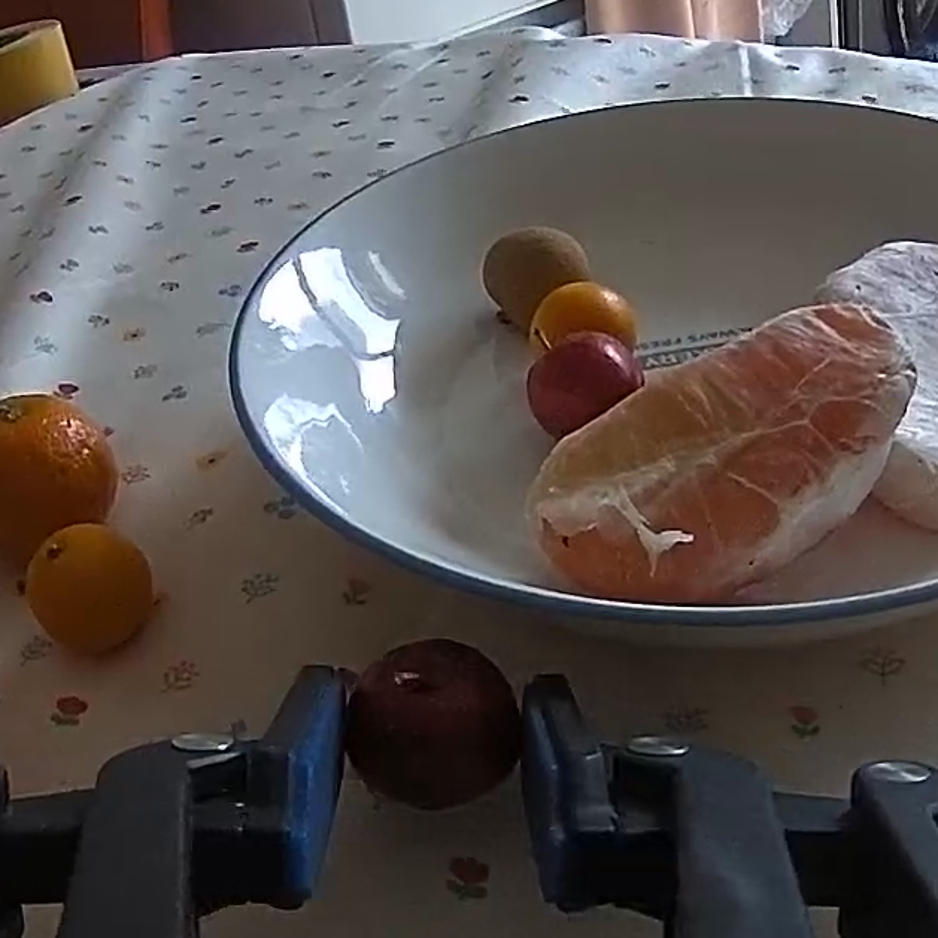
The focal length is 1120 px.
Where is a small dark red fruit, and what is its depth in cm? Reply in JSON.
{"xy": [434, 724], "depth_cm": 12.4}
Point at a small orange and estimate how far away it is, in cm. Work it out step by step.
Location: (91, 586)
Opposite edges: (43, 542), (136, 635)
Size in pixels = sqrt((136 - 43)**2 + (635 - 542)**2) = 132 px
Physical size ~ 2.6 cm
Depth = focal length * physical size / size in pixels = 1120 * 2.6 / 132 = 22.1 cm
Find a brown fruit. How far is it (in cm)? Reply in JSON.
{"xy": [536, 273], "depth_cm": 26.7}
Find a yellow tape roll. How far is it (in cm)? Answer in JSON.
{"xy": [2, 72], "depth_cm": 52.6}
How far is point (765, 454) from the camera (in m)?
0.180
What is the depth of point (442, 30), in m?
1.092
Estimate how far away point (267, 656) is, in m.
0.204
